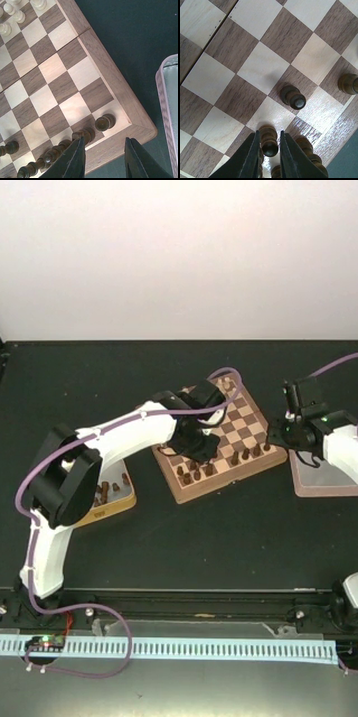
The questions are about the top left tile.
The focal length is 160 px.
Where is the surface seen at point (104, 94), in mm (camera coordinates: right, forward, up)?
(18, 183, -6)

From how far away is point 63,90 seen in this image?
0.652ft

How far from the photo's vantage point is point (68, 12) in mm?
208

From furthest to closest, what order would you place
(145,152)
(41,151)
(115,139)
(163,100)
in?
(41,151)
(115,139)
(163,100)
(145,152)

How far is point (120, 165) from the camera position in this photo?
194 mm

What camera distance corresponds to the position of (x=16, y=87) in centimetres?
22.0

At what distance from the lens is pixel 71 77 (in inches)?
7.78

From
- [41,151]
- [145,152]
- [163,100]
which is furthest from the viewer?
[41,151]

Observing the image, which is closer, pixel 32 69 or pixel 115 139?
pixel 115 139

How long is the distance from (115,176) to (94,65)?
0.449 feet

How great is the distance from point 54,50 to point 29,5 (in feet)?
0.26

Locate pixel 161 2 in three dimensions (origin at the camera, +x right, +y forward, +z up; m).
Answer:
(0.090, 0.198, 0.108)

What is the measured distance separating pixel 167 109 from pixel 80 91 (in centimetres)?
9.7

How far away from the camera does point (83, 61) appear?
0.639 ft

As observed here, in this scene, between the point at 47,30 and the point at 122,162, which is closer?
the point at 122,162

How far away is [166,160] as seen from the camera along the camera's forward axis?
179 millimetres

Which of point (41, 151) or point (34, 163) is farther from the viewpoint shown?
point (41, 151)

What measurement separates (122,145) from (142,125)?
0.03 metres

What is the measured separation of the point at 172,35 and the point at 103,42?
85mm

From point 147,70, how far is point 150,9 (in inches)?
3.06

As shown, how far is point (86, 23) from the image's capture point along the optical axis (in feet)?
0.65

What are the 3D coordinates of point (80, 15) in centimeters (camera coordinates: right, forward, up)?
(-1.1, 20.2, 9.1)

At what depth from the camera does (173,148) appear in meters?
0.14
